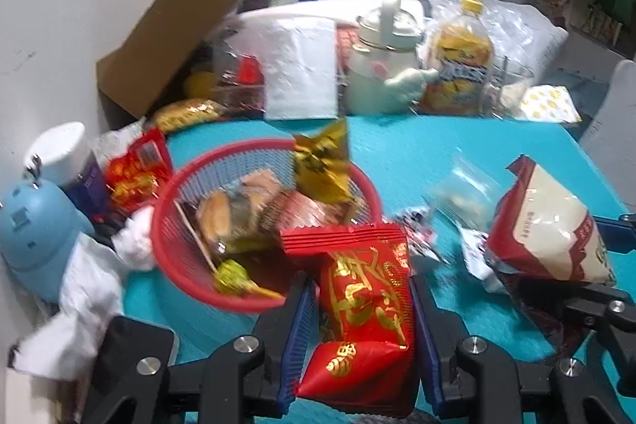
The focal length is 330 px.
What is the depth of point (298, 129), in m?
0.390
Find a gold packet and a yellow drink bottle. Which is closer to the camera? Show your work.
Gold packet: pixel (323, 167), depth ≈ 25.1 cm
Yellow drink bottle: pixel (457, 66), depth ≈ 42.7 cm
Comparison: 25.1 < 42.7
Closer: gold packet
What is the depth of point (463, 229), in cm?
29.9
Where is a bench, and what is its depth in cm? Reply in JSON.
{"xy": [492, 152], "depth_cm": 41.8}
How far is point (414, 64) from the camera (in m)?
0.411
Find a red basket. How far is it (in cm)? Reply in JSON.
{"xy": [188, 258], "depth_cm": 23.5}
